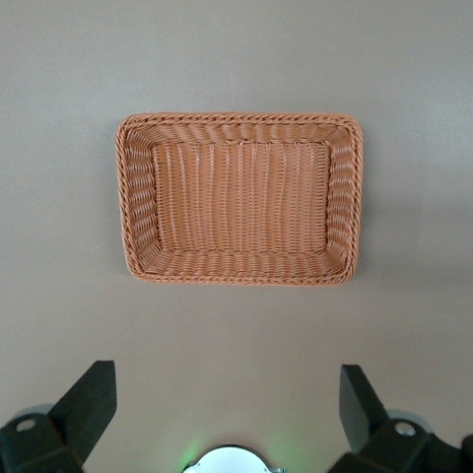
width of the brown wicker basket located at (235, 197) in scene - 24.4 centimetres
